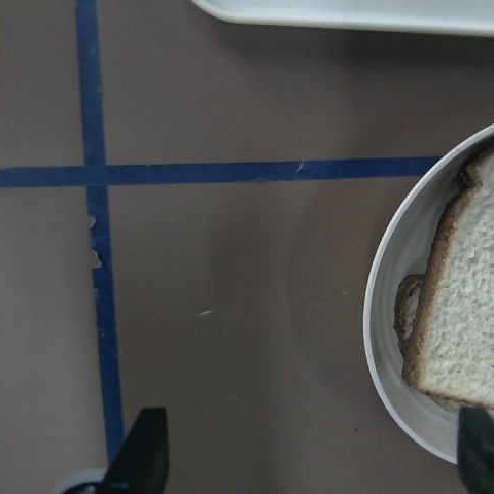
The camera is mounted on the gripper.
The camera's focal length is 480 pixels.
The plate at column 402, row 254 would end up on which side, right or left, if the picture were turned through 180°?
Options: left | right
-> left
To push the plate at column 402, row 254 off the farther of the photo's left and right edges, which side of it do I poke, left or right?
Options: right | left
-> right
